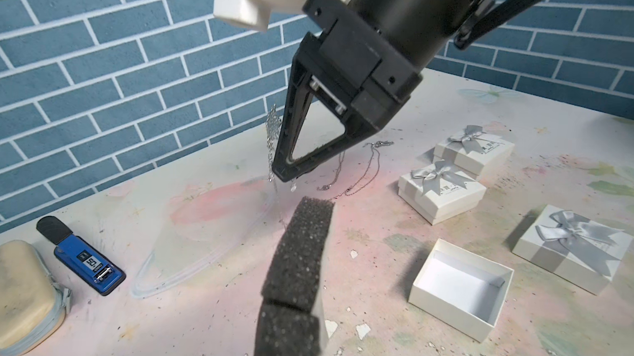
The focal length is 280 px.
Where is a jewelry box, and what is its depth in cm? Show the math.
Position in the image: (458, 284)
Edges: (446, 323), (475, 254)
Span in pixels = sqrt((475 - 446)^2 + (323 - 254)^2) = 75 px
Physical span: about 7.9 cm
Depth = focal length * physical span / span in pixels = 280 * 7.9 / 75 = 29.5 cm
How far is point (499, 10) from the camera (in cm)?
12.4
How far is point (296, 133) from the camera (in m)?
0.186
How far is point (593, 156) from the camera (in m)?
0.415
